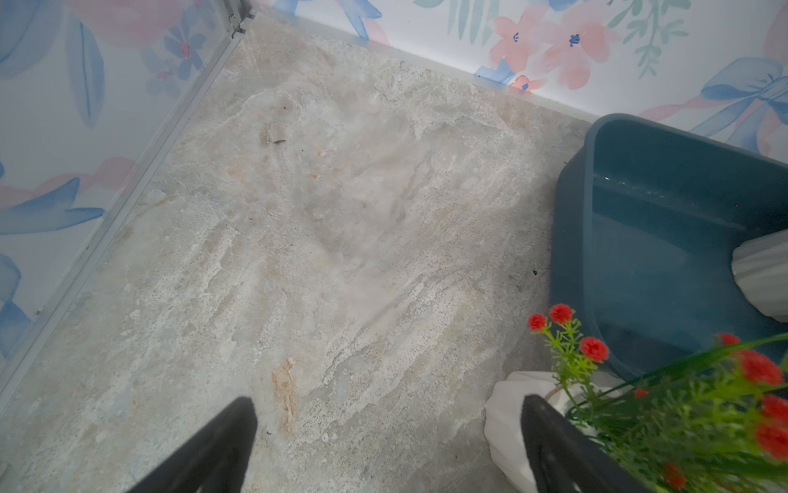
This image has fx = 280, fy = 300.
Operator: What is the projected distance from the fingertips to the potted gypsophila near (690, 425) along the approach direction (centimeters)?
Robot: about 0.7 cm
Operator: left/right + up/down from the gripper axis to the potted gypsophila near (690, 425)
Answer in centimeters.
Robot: right by 12.2 cm, down by 2.0 cm
